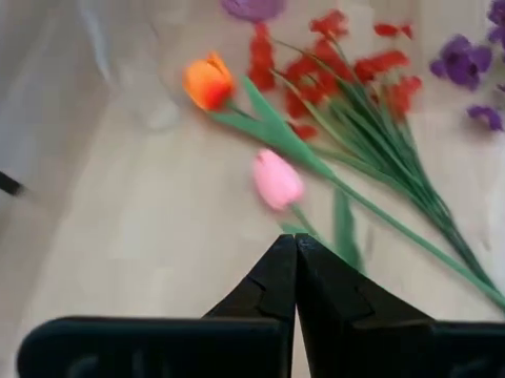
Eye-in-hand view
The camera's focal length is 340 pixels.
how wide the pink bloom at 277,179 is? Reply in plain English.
It's about 1.2 in across.

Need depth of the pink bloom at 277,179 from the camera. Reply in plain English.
Its depth is about 9.6 in.

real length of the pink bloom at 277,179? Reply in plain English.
My estimate is 1.7 in.

